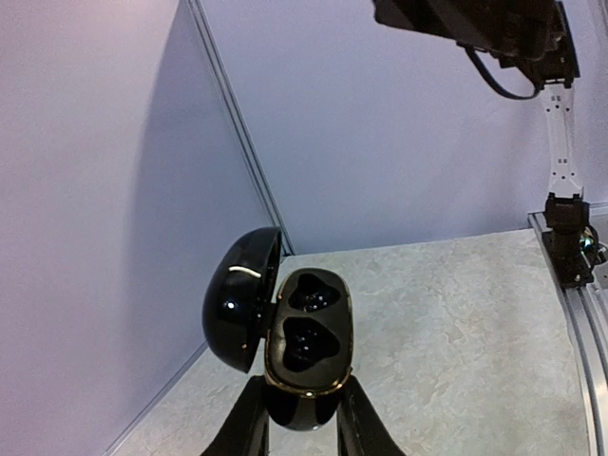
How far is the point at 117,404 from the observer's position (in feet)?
1.615

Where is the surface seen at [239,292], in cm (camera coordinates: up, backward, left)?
(-1.8, -8.1, 1.6)

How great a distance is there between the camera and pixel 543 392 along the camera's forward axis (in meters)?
0.299

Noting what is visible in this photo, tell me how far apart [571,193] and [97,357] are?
89.5cm

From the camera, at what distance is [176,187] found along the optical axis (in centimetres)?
71.8

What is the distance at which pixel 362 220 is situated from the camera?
0.910m

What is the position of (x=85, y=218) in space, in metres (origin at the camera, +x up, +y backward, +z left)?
(0.009, -0.514, 0.405)

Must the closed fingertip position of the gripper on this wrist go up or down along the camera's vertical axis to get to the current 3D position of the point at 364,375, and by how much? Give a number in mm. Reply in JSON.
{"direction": "down", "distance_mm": 187}

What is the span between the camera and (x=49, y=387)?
39.0 centimetres

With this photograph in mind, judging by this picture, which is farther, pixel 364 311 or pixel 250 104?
pixel 250 104

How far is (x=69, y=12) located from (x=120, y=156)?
0.357 m

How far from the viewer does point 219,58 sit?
0.864 meters

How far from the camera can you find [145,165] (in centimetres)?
64.8

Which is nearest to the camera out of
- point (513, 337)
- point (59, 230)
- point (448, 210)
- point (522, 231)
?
point (513, 337)

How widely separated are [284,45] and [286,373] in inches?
34.10

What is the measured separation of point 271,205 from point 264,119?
27.0 centimetres

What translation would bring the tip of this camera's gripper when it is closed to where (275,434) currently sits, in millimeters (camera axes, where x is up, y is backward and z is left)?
(-259, -317, 38)

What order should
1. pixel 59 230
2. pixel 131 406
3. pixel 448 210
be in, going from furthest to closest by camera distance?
1. pixel 448 210
2. pixel 131 406
3. pixel 59 230

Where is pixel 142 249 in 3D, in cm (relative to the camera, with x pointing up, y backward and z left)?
(-5.3, -61.8, 32.9)

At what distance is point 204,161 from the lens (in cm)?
80.5

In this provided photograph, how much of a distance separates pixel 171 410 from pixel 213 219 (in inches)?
18.54

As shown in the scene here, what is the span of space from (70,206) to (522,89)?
3.166ft

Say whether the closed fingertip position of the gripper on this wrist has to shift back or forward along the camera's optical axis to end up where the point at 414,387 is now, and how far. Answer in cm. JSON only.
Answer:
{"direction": "forward", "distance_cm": 31.6}

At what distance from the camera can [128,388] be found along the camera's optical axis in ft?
1.718

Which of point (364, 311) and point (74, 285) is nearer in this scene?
point (74, 285)

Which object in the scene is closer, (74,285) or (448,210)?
(74,285)

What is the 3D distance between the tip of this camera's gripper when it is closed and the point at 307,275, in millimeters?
38
